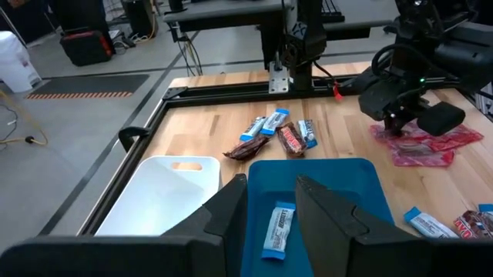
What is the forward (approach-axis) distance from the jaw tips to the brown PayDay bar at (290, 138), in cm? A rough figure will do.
approximately 38 cm
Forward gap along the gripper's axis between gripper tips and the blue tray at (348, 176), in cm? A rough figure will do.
approximately 26 cm
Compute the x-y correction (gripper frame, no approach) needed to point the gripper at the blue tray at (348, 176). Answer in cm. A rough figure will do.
15 cm right; 13 cm down
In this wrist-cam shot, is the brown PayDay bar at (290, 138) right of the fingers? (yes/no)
yes
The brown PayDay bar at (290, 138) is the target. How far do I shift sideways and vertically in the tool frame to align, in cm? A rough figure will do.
7 cm right; 11 cm down
